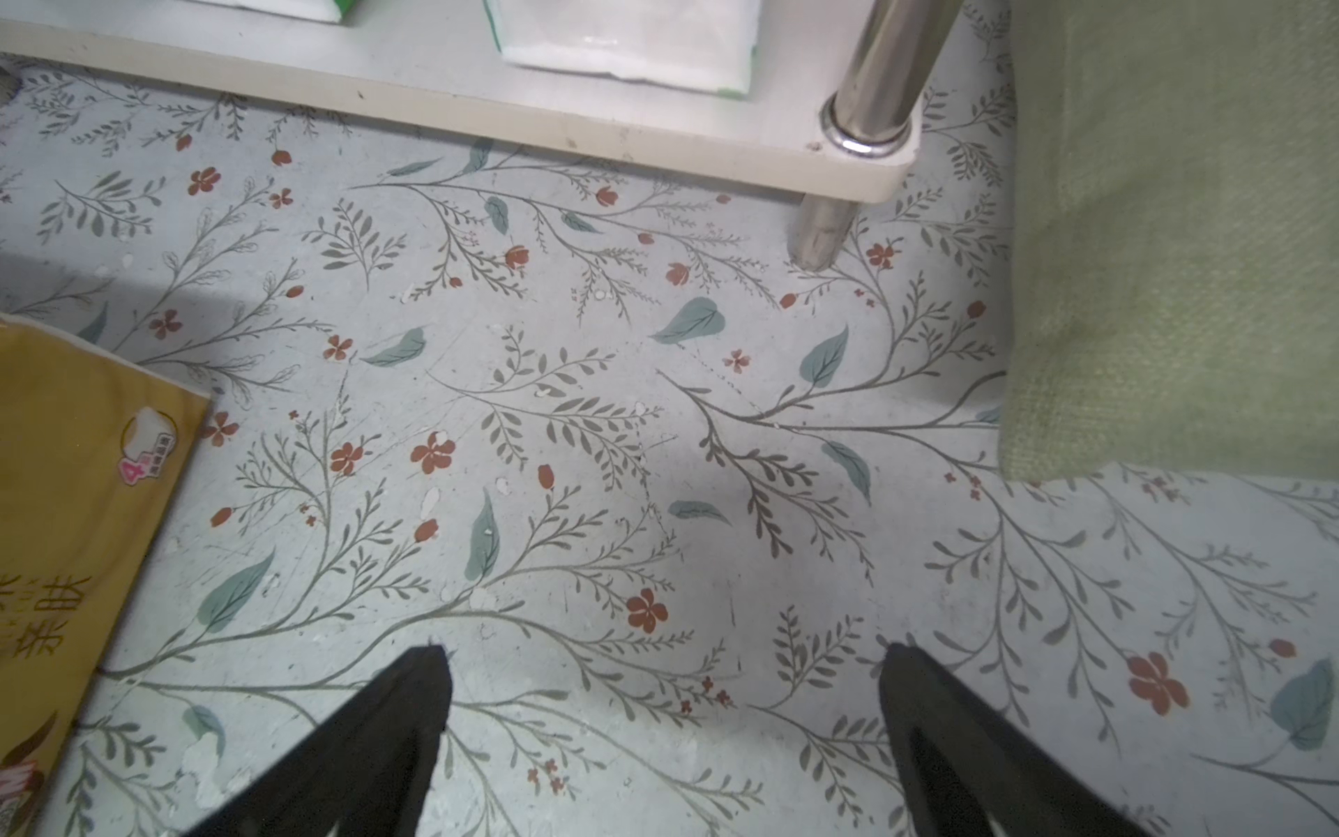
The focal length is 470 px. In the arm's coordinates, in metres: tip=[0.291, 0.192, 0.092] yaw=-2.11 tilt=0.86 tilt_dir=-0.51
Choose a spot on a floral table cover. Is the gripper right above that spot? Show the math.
Floral table cover: pixel (602, 451)
Spot straight below the gripper: (674, 653)
Error right in the image ~ -0.030 m
Error up in the image ~ 0.070 m
Image right, in the arm's axes = (cos(yaw), sin(yaw)) = (cos(-2.11), sin(-2.11)) = (-0.513, -0.858)
Image up, in the arm's axes = (-sin(yaw), cos(yaw)) = (0.858, -0.513)
Move = error right * image right + error up * image up = -0.030 * (-0.513, -0.858) + 0.070 * (0.858, -0.513) = (0.075, -0.010) m
Goal = tip + move = (0.291, 0.192) + (0.075, -0.010) = (0.366, 0.182) m
Length of the move = sqrt(0.075**2 + (-0.010)**2) = 0.076 m
Lined up (within 0.02 m)? 0.076 >= 0.02, so no
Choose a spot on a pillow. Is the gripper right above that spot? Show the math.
Pillow: pixel (1174, 364)
Spot straight below the gripper: (674, 653)
Error right in the image ~ 0.121 m
Error up in the image ~ 0.063 m
Image right, in the arm's axes = (cos(yaw), sin(yaw)) = (cos(-2.11), sin(-2.11)) = (-0.513, -0.858)
Image up, in the arm's axes = (-sin(yaw), cos(yaw)) = (0.858, -0.513)
Move = error right * image right + error up * image up = 0.121 * (-0.513, -0.858) + 0.063 * (0.858, -0.513) = (-0.008, -0.136) m
Goal = tip + move = (0.291, 0.192) + (-0.008, -0.136) = (0.283, 0.056) m
Length of the move = sqrt((-0.008)**2 + (-0.136)**2) = 0.136 m
Lined up (within 0.02 m)? 0.136 >= 0.02, so no
